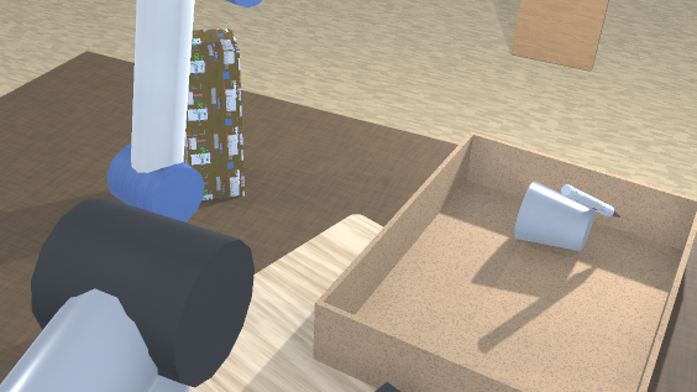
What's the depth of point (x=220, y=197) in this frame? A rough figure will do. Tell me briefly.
Point (x=220, y=197) sits 101 cm from the camera.

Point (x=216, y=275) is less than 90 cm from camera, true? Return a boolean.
True

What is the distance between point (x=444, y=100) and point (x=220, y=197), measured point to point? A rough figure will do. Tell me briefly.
Point (x=444, y=100) and point (x=220, y=197) are 194 cm apart.

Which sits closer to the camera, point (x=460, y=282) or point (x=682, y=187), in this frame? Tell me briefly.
Weighing point (x=460, y=282) against point (x=682, y=187) for camera distance, the nearer is point (x=460, y=282).

